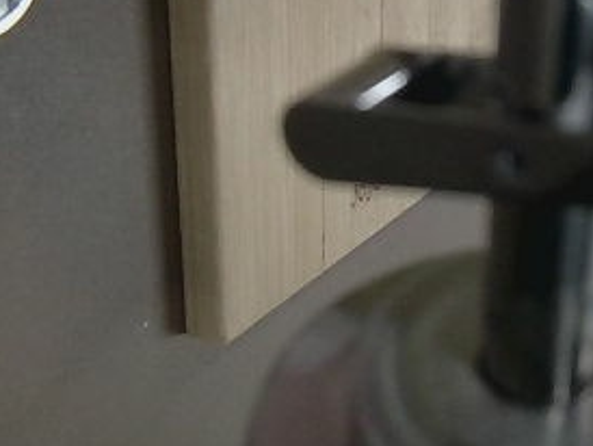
far object the spot at (232, 239) vs the spot at (381, 347) = the spot at (232, 239)
est. distance the spot at (325, 440) to the spot at (375, 345) = 20 mm
foreground pick, the spot at (40, 1) vs the spot at (232, 395) = the spot at (40, 1)
